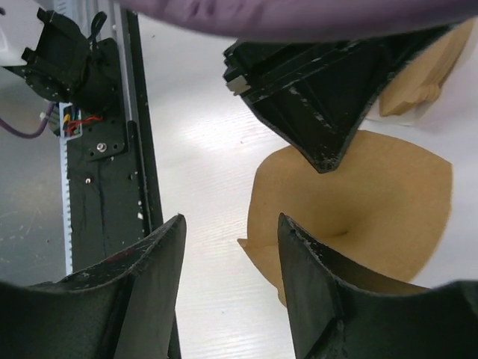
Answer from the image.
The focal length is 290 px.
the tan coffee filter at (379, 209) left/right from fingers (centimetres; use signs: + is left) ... -9.3
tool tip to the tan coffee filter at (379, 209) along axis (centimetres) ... 2.5
